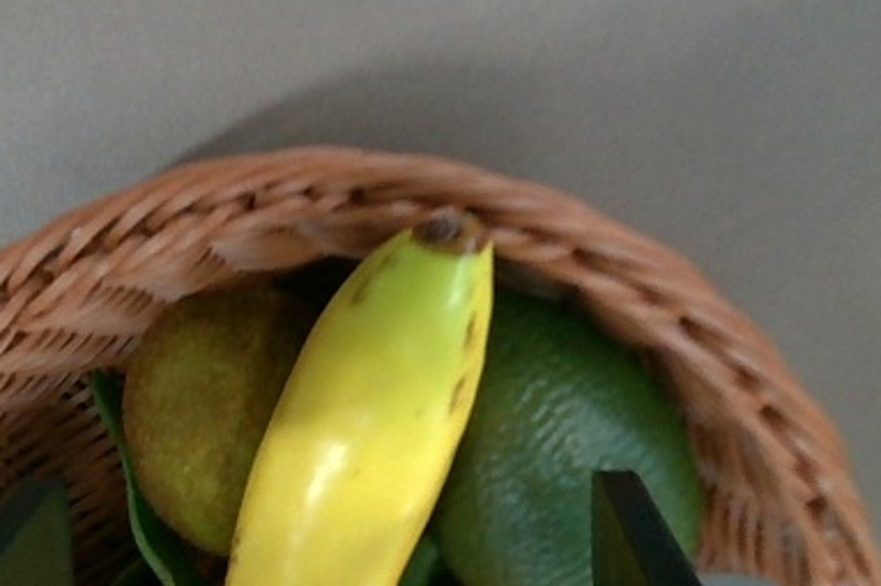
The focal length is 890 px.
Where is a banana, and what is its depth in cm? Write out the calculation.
Pixel: (350, 490)
Edges: (263, 441), (439, 496)
Size in the image = sqrt((439 - 263)**2 + (496 - 441)**2) = 184 px
Actual size ~ 3.8 cm
Distance = focal length * actual size / size in the image = 890 * 3.8 / 184 = 18.4 cm
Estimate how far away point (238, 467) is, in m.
0.192
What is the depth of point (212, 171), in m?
0.184
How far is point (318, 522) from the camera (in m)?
0.174
